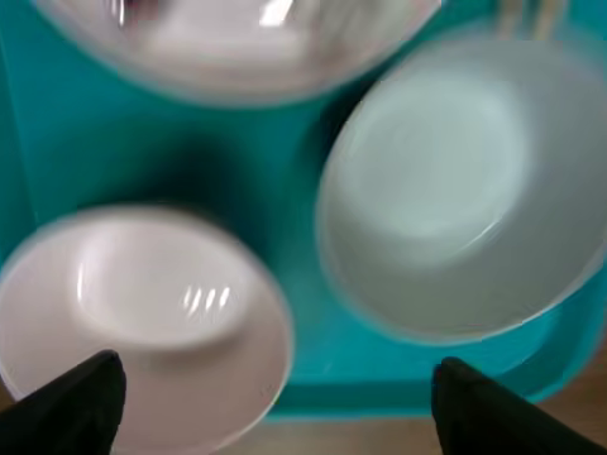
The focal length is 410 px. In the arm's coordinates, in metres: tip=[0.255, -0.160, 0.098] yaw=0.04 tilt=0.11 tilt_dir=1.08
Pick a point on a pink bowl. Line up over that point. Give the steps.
Pink bowl: pixel (142, 321)
Spot straight below the gripper: (266, 217)
Gap right in the picture ~ -0.063 m
Gap up in the picture ~ -0.055 m
Picture right, in the arm's axes = (cos(yaw), sin(yaw)) = (cos(0.04), sin(0.04)) = (0.999, 0.040)
Picture up, in the arm's axes = (-sin(yaw), cos(yaw)) = (-0.040, 0.999)
Move = gap right * picture right + gap up * picture up = -0.063 * (0.999, 0.040) + (-0.055) * (-0.040, 0.999) = (-0.061, -0.057) m
New position = tip + move = (0.255, -0.160) + (-0.061, -0.057) = (0.194, -0.217) m
Length of the move = sqrt((-0.061)**2 + (-0.057)**2) = 0.083 m
Lined up already (within 0.02 m)? 0.083 >= 0.02, so no
